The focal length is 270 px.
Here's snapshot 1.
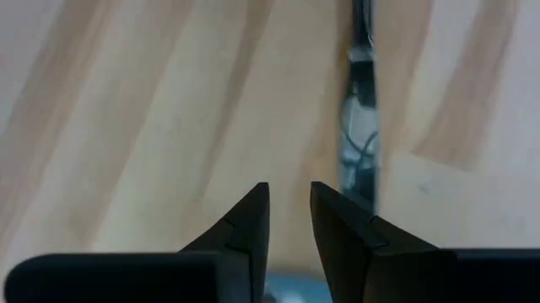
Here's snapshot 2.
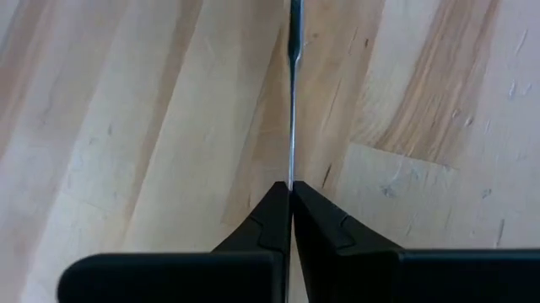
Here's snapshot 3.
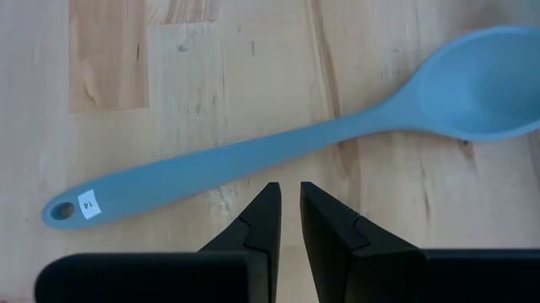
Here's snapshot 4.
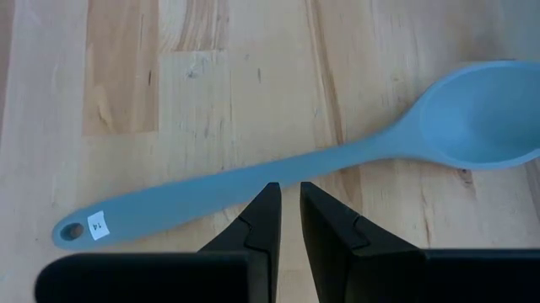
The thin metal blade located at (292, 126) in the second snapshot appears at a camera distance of 9.8 centimetres.
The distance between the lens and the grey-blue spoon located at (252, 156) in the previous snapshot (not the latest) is 13.7 centimetres.
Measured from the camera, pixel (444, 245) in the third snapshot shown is 14.3 centimetres away.
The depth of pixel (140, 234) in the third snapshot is 13.9 centimetres.
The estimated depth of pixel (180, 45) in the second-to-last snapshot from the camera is 15.4 centimetres.
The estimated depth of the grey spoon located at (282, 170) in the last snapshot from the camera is 14.4 centimetres.
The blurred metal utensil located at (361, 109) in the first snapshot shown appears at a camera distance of 14.9 centimetres.
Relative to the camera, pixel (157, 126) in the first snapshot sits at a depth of 15.4 centimetres.
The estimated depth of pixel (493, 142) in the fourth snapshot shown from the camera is 14.5 centimetres.
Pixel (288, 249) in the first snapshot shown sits 13.9 centimetres from the camera.
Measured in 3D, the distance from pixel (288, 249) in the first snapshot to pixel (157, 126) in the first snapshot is 9.8 centimetres.
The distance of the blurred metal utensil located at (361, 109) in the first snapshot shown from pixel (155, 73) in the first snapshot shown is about 11.9 centimetres.
